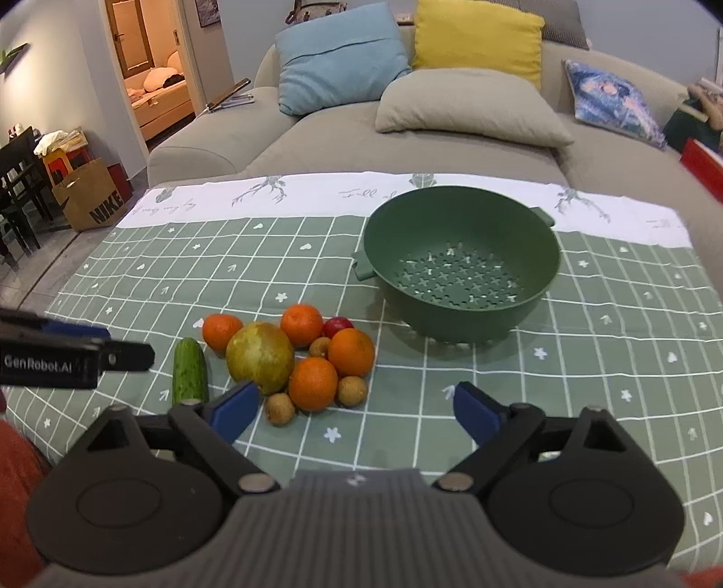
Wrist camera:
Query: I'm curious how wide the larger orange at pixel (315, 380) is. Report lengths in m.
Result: ~0.041 metres.
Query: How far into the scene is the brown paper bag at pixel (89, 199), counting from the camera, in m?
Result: ~1.396 metres.
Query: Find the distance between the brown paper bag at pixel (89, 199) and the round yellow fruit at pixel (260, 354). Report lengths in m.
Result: ~1.937 metres.
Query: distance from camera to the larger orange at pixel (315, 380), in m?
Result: ~0.268 metres.
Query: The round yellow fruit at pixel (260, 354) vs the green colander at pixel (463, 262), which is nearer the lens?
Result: The round yellow fruit.
